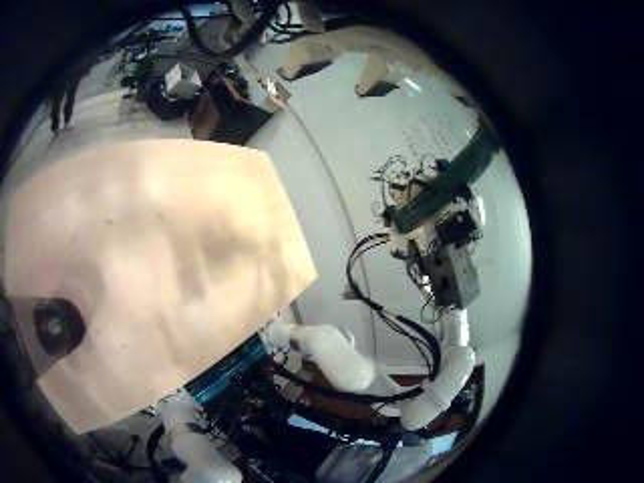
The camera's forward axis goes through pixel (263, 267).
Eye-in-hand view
How far off is point column 256, row 180 from whoever took this picture? Answer in cm. 62.2 centimetres.
How far away does point column 345, row 230 sit from the point where this was shot? Answer in cm. 100.2 centimetres.
Distance of point column 248, row 298 from the lens? Answer in cm. 49.7 centimetres.
I need the depth offset of point column 292, row 232 relative to point column 347, row 292, please. Answer in cm. 36.5 centimetres.
Could you estimate how far point column 226, row 268 is from the camera? Answer in cm. 46.3 centimetres.
From where this photo was taken, how far away is point column 172, row 254? Answer in cm. 36.2 centimetres.
